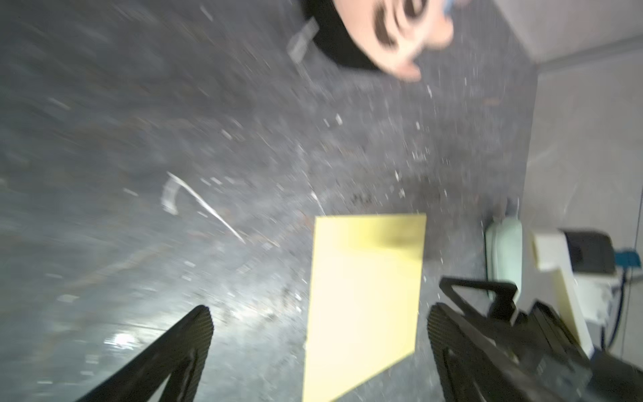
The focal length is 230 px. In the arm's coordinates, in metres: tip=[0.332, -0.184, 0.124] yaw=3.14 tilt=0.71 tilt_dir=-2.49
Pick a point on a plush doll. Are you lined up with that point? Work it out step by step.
Plush doll: pixel (371, 34)
Going straight down, the gripper lands at: (242, 250)
Error right in the picture ≈ 0.077 m
Error up in the picture ≈ 0.152 m
Picture right, in the arm's axes = (cos(yaw), sin(yaw)) = (cos(3.14), sin(3.14)) = (-1.000, 0.002)
Picture up, in the arm's axes = (-sin(yaw), cos(yaw)) = (-0.002, -1.000)
Move = error right · picture right + error up · picture up = 0.077 · (-1.000, 0.002) + 0.152 · (-0.002, -1.000) = (-0.077, -0.152) m
New position = tip + move = (0.332, -0.184) + (-0.077, -0.152) = (0.255, -0.336) m
Length of the move = √((-0.077)² + (-0.152)²) = 0.170 m
Lined up (within 0.02 m)? 0.170 ≥ 0.02, so no
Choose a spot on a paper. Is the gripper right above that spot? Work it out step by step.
Paper: pixel (367, 253)
Going straight down, the gripper lands at: (242, 250)
Error right in the picture ≈ 0.146 m
Error up in the picture ≈ -0.029 m
Picture right, in the arm's axes = (cos(yaw), sin(yaw)) = (cos(3.14), sin(3.14)) = (-1.000, 0.002)
Picture up, in the arm's axes = (-sin(yaw), cos(yaw)) = (-0.002, -1.000)
Move = error right · picture right + error up · picture up = 0.146 · (-1.000, 0.002) + (-0.029) · (-0.002, -1.000) = (-0.146, 0.029) m
New position = tip + move = (0.332, -0.184) + (-0.146, 0.029) = (0.186, -0.155) m
Length of the move = √((-0.146)² + 0.029²) = 0.149 m
Lined up (within 0.02 m)? 0.149 ≥ 0.02, so no
